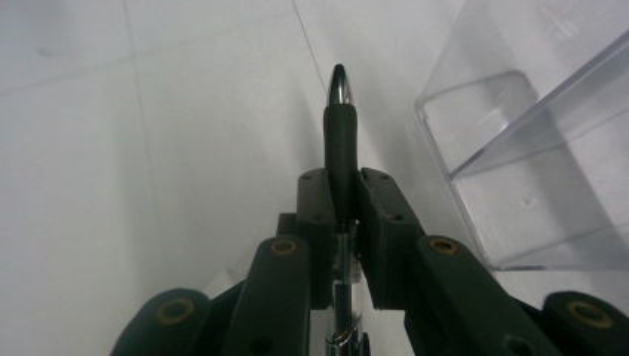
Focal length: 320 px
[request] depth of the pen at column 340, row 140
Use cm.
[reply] 9.8
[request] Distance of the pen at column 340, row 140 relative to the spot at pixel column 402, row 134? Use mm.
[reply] 64
